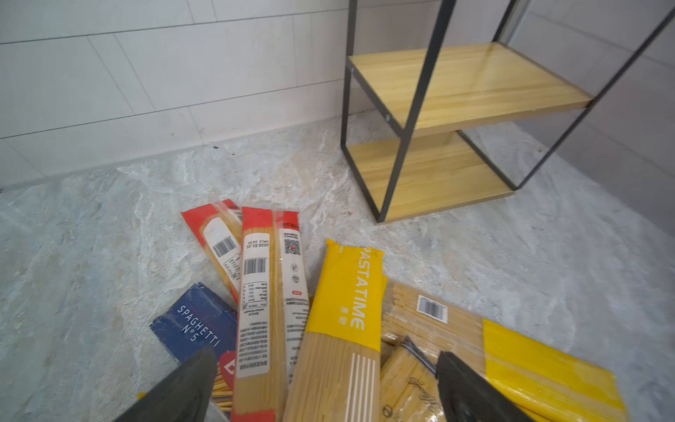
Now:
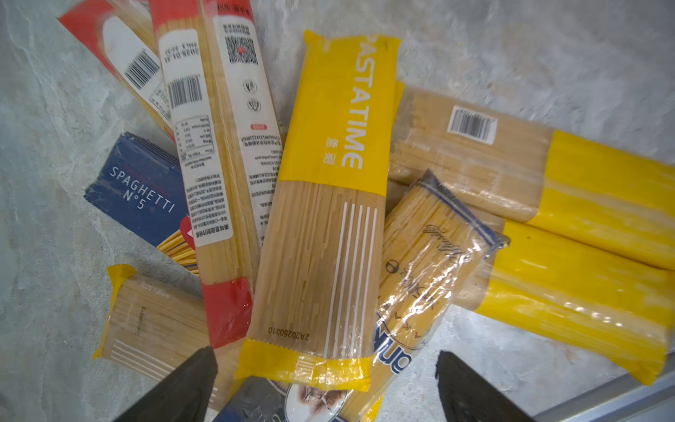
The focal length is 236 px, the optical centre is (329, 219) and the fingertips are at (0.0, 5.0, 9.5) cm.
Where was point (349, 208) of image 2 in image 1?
[356, 358]
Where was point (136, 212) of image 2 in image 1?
[188, 343]
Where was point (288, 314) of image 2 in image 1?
out of view
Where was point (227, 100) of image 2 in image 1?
[280, 274]
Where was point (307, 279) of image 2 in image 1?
[325, 413]
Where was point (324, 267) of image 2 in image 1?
[338, 404]
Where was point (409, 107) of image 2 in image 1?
[391, 291]
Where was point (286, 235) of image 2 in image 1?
[311, 374]
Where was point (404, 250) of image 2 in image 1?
[395, 398]
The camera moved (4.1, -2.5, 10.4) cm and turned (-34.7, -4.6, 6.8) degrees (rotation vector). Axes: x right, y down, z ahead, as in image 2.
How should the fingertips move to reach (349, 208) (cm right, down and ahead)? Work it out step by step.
Same point in image 1: (356, 358)
Lens distortion: small
With the camera's turn undone = (356, 358) rotated by (34.7, 4.6, -6.8) degrees = (377, 198)
Shift in x = 377 - 349 = 28 px
Pixels from centre = 377 - 329 = 48 px
Depth = (focal length × move right - pixels from centre × move ahead) / shift = (236 × 4.1 - 48 × 10.4) / 28 = (967.6 - 499.2) / 28 = 468.4 / 28 = 16.7 cm
Right of the camera = (x - centre x) × depth / focal length = (349 - 329) × 16.7 / 236 = 1.4 cm
Down from the camera = (y - centre y) × depth / focal length = (208 - 219) × 16.7 / 236 = -0.8 cm
Offset = (right, down, depth) - fingertips = (1.4, -0.8, 16.7) - (0.0, 5.0, 9.5) = (1.4, -5.8, 7.2) cm
Between the fingers? no
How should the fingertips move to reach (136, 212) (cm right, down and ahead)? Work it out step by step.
Same point in image 1: (188, 343)
Lens distortion: small
With the camera's turn undone = (188, 343) rotated by (34.7, 4.6, -6.8) degrees = (233, 201)
Shift in x = 233 - 136 = 97 px
Pixels from centre = 233 - 329 = -96 px
Depth = (focal length × move right - pixels from centre × move ahead) / shift = (236 × 4.1 - (-96) × 10.4) / 97 = (967.6 - (-998.4)) / 97 = 1966 / 97 = 20.3 cm
Right of the camera = (x - centre x) × depth / focal length = (136 - 329) × 20.3 / 236 = -16.6 cm
Down from the camera = (y - centre y) × depth / focal length = (212 - 219) × 20.3 / 236 = -0.6 cm
Offset = (right, down, depth) - fingertips = (-16.6, -0.6, 20.3) - (0.0, 5.0, 9.5) = (-16.6, -5.6, 10.8) cm
Between the fingers? no
